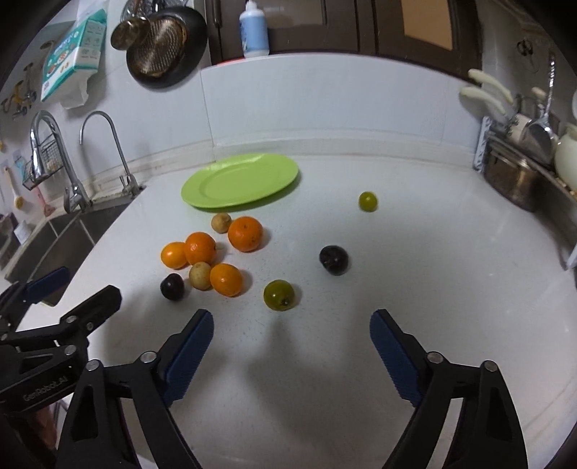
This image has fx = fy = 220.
point (354,197) camera range	0.336 m
point (453,245) camera range	0.243 m
point (277,184) camera range	0.351 m
point (295,221) camera range	0.297 m
point (286,435) camera range	0.116 m
point (465,326) camera range	0.160 m
